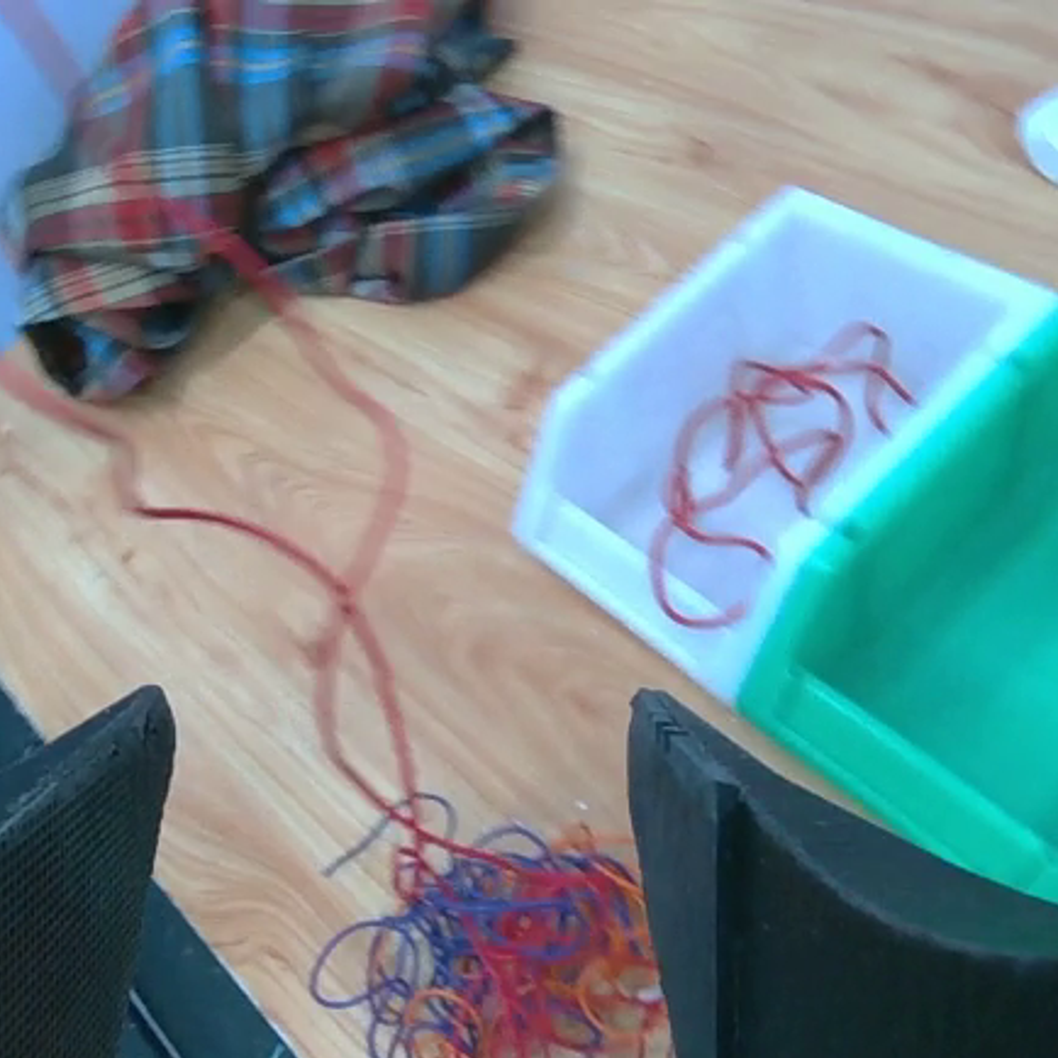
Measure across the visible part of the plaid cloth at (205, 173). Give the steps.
Physical span: about 26.5 cm
Edges: (15, 233), (480, 88)
Span in the image = sqrt((480 - 15)^2 + (233 - 88)^2) = 487 px
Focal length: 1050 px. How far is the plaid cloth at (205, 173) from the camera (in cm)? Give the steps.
Depth = focal length * physical span / span in the image = 1050 * 26.5 / 487 = 57.1 cm
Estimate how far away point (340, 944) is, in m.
0.400
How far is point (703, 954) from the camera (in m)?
0.106
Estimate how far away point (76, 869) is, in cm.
10.8
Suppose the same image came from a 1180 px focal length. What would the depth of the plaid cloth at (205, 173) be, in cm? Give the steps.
Depth = focal length * physical span / span in the image = 1180 * 26.5 / 487 = 64.2 cm
